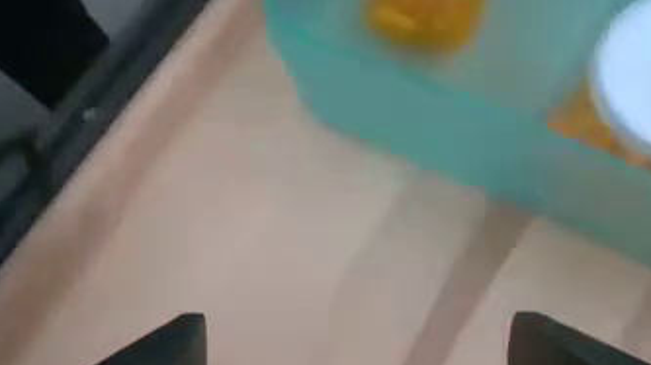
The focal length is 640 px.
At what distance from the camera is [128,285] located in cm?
21.1

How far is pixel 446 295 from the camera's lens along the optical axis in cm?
21.1

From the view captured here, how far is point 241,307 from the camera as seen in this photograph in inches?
8.22

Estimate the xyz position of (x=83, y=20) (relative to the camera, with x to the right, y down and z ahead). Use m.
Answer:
(-0.096, -0.064, 0.249)

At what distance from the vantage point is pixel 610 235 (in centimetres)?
20.3

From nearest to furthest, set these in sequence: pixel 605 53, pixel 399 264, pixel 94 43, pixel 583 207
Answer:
pixel 605 53 → pixel 583 207 → pixel 399 264 → pixel 94 43

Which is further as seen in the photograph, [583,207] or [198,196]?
[198,196]

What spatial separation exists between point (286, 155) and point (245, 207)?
0.024m

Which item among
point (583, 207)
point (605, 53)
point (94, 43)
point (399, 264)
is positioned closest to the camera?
point (605, 53)

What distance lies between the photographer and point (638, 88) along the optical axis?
0.160 meters

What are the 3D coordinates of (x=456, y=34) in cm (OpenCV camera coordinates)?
(4.8, -5.4, 23.9)

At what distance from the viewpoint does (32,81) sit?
23.9 cm

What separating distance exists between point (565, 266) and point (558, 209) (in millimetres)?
24

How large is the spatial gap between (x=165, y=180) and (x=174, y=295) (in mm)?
42

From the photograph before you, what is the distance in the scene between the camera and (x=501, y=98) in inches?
9.29

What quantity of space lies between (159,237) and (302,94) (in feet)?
0.235

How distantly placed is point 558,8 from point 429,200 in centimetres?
9.3

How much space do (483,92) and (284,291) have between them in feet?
0.339

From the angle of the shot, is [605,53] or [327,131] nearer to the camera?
[605,53]

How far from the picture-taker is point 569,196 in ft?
0.619

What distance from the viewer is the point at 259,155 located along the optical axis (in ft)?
0.747

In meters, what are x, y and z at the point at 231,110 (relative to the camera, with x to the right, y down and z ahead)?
(-0.035, -0.026, 0.234)

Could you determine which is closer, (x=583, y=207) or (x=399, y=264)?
(x=583, y=207)
